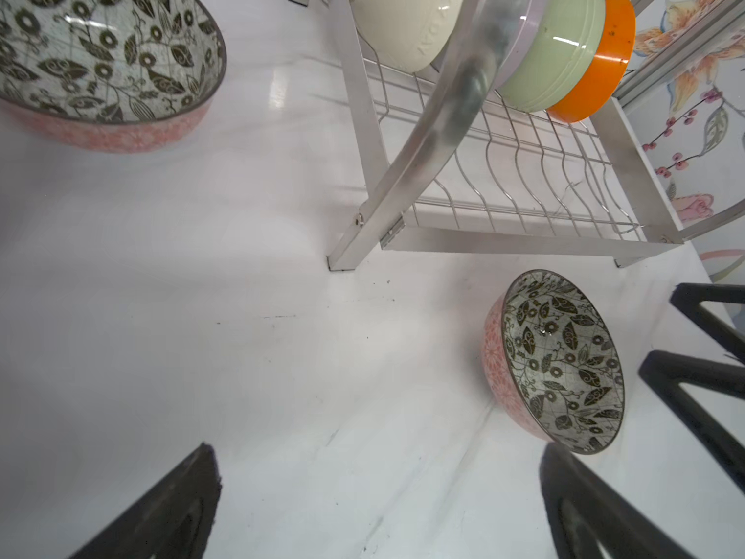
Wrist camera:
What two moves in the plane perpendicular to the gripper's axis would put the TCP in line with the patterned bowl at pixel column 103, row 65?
Left by 16.6 cm / up by 10.5 cm.
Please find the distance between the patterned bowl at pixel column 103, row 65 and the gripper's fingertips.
26.2 cm.
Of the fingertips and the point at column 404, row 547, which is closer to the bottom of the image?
The point at column 404, row 547.
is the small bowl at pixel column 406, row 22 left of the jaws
Nope.
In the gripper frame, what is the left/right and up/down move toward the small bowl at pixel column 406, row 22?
Right by 2.2 cm / up by 13.4 cm.
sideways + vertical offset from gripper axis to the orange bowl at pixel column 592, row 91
Right by 22.3 cm / up by 9.4 cm.
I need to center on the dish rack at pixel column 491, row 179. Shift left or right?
Right.
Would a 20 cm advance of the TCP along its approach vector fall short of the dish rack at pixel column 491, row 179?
Yep.
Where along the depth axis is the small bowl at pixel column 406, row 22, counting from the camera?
23.5 cm.
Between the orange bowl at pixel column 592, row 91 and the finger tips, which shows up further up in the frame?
The orange bowl at pixel column 592, row 91.
